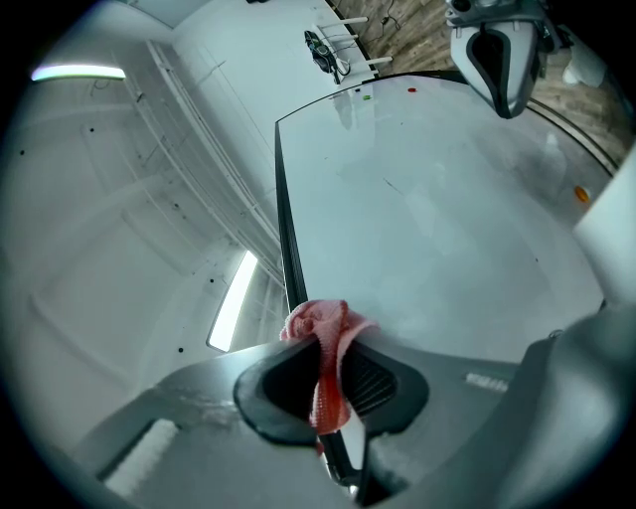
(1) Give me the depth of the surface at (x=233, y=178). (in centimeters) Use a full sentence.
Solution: The surface at (x=233, y=178) sits 180.4 cm from the camera.
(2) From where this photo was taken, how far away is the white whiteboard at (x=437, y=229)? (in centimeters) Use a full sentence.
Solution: From the viewpoint of this photo, the white whiteboard at (x=437, y=229) is 11.7 cm away.
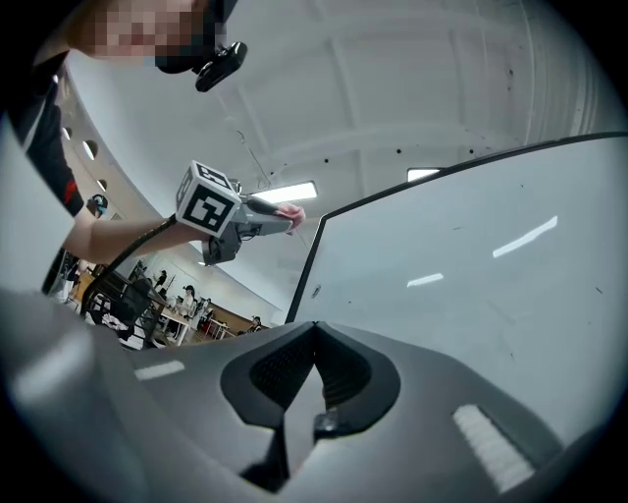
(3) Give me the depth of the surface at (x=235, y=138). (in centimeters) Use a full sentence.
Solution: The surface at (x=235, y=138) sits 198.2 cm from the camera.
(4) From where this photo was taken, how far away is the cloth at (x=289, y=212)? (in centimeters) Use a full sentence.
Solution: From the viewpoint of this photo, the cloth at (x=289, y=212) is 27.3 cm away.
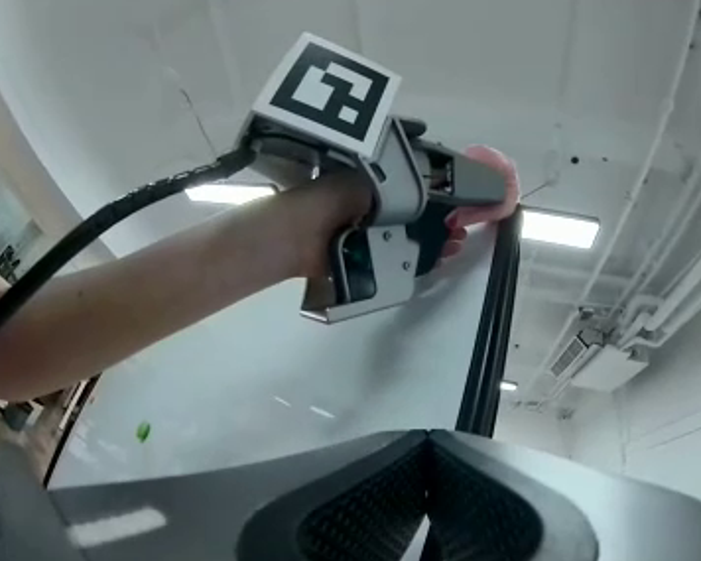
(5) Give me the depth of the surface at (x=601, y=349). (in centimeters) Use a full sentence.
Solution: The surface at (x=601, y=349) sits 195.3 cm from the camera.
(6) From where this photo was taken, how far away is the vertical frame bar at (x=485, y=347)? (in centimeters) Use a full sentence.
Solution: From the viewpoint of this photo, the vertical frame bar at (x=485, y=347) is 19.2 cm away.
